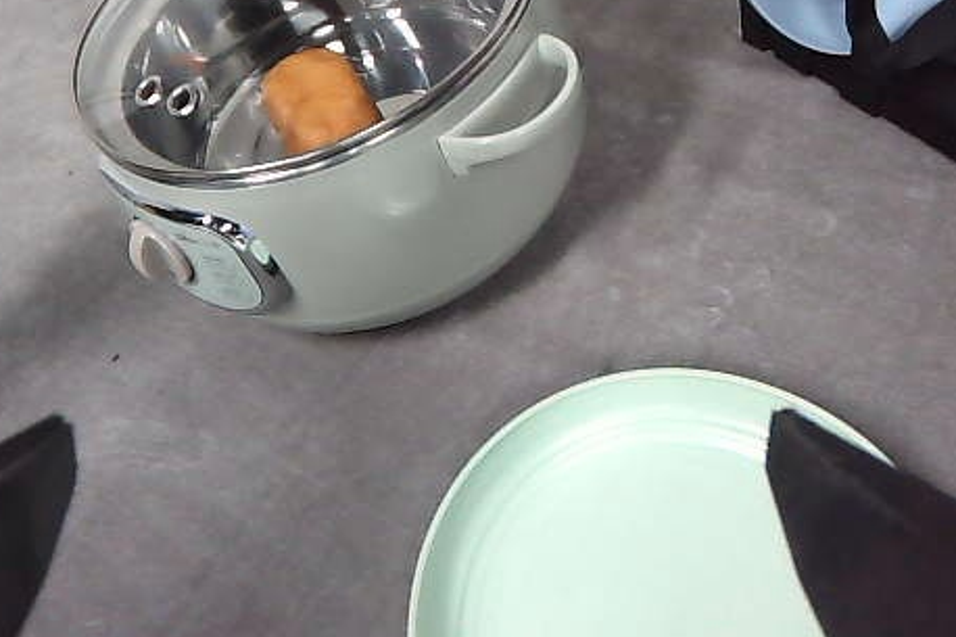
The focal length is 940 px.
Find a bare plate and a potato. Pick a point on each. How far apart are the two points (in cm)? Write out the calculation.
Bare plate: pixel (654, 575), depth ≈ 37.2 cm
Potato: pixel (322, 97), depth ≈ 47.3 cm
Difference across the image ≈ 24.5 cm
Depth difference = 47.3 - 37.2 = 10.1 cm
Total distance = sqrt(difference across the image^2 + depth difference^2) = sqrt(24.5^2 + 10.1^2) = 26.5 cm
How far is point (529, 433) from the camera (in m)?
0.408
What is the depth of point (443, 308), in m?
0.491
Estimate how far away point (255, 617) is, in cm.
41.6
